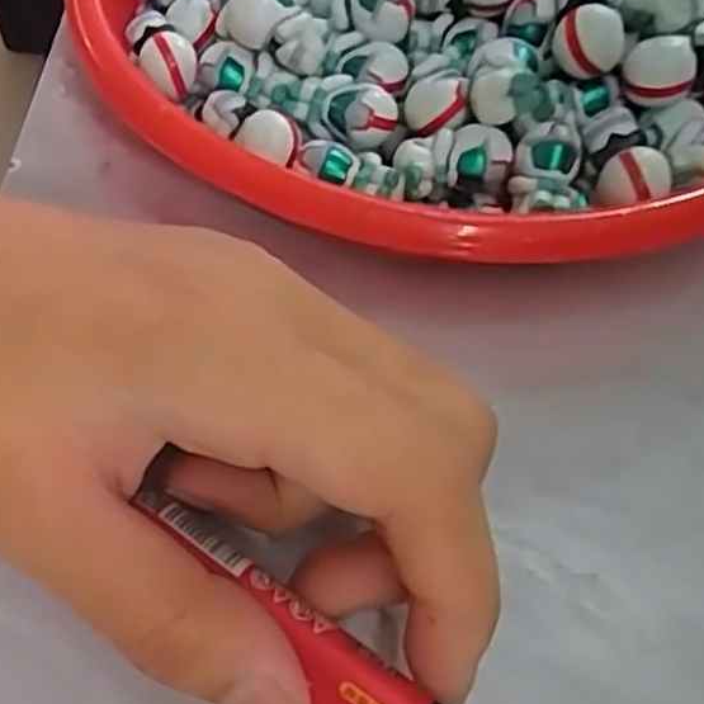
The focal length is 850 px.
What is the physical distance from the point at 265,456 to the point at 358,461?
1.4 cm

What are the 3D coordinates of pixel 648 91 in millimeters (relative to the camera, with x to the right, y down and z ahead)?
(60, -54, 198)

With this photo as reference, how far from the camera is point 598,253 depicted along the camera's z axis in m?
0.18

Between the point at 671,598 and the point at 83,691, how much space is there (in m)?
0.11

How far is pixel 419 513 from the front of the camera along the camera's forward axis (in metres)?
0.12

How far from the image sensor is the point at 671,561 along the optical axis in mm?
173

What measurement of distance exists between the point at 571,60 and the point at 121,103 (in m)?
0.10

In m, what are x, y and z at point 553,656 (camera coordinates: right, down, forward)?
(0.036, 0.057, 0.161)

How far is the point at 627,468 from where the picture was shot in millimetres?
183

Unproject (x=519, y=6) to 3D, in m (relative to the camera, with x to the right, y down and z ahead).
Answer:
(0.035, -0.077, 0.209)

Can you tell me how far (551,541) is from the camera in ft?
0.56

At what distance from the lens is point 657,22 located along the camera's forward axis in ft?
0.65

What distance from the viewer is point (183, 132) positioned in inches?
7.25

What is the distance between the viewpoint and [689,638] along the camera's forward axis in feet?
0.54

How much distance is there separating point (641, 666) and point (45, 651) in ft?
0.36

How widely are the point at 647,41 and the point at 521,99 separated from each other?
3.0 cm

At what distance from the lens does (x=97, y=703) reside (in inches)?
5.67

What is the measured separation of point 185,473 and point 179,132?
0.08 m
